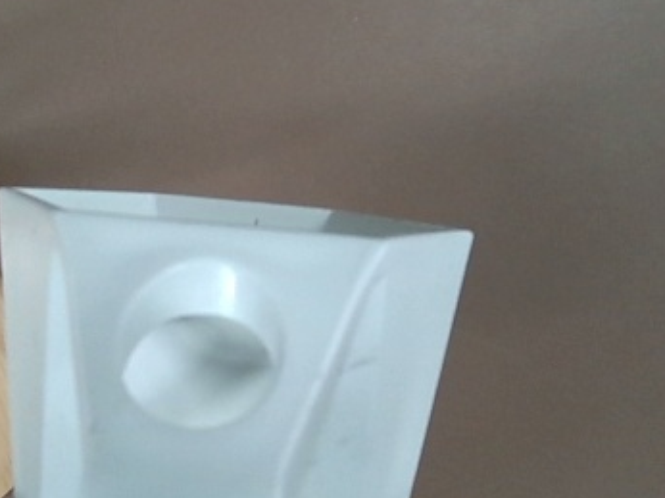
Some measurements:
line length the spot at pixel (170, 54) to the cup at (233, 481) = 12.4 inches
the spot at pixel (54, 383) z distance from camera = 4.1 inches
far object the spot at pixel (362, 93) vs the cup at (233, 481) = the spot at pixel (362, 93)
